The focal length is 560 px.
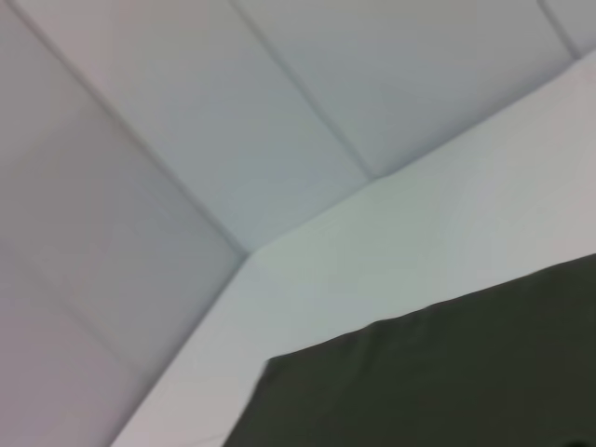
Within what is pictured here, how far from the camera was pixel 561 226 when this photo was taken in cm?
51.7

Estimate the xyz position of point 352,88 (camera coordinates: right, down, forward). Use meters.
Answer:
(0.083, -0.230, 0.946)

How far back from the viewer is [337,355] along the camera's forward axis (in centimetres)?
61.5

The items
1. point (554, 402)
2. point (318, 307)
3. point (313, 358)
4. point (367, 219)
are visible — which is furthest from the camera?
point (367, 219)

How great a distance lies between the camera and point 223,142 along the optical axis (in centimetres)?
112.3

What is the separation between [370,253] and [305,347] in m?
0.174

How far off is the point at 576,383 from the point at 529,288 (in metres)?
0.125

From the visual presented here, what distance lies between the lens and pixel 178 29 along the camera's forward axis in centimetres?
100.2

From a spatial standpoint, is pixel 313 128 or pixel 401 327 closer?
pixel 401 327

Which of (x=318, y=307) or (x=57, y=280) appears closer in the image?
(x=318, y=307)

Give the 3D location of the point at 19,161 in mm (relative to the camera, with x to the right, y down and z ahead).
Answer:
(-507, -114, 1017)

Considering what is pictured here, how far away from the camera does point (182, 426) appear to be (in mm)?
778

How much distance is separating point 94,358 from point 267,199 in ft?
1.467

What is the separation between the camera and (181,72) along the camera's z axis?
1058 mm

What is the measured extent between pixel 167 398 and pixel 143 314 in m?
0.207

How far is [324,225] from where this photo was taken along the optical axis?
3.468 ft

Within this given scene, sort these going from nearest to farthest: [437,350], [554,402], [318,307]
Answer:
[554,402]
[437,350]
[318,307]

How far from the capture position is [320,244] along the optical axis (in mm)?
989

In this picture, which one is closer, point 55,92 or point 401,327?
point 401,327

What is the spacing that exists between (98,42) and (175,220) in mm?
378

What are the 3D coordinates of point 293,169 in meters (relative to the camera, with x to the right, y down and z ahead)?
(-0.018, -0.108, 1.100)

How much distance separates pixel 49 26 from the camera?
110.7 centimetres

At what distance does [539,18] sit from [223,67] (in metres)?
0.521
